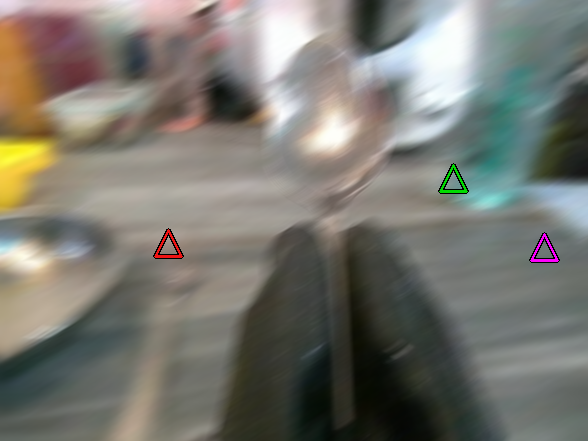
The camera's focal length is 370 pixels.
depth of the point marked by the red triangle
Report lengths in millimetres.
292 mm
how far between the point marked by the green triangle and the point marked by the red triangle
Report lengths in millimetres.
292 mm
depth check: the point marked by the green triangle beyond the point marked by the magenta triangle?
yes
